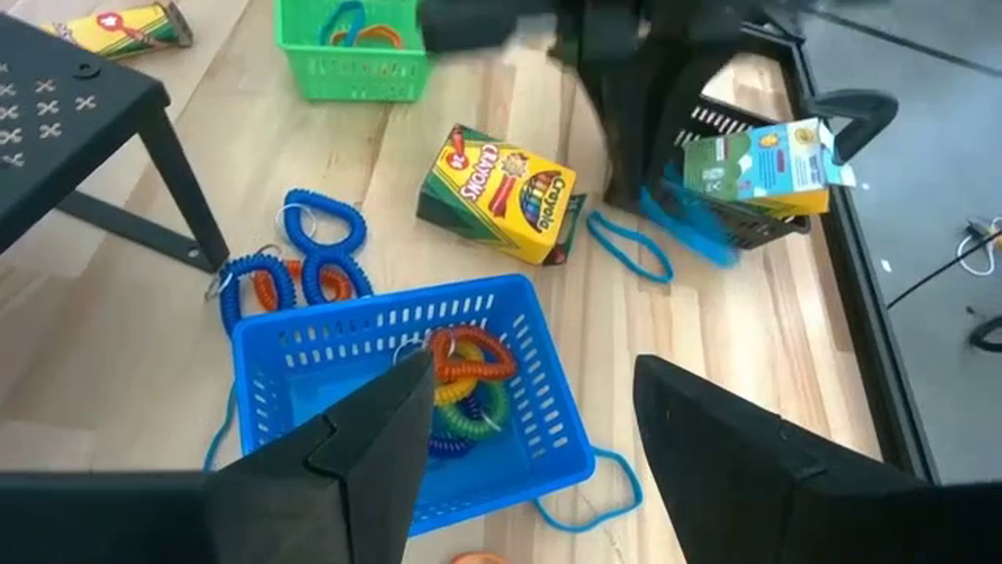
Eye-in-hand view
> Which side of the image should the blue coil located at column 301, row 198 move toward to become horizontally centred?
right
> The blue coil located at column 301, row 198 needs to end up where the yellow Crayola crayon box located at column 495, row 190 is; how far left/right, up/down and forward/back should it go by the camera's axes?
12.7 cm right, 0.8 cm up, 1.8 cm forward
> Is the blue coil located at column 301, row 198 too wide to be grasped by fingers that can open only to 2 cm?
yes
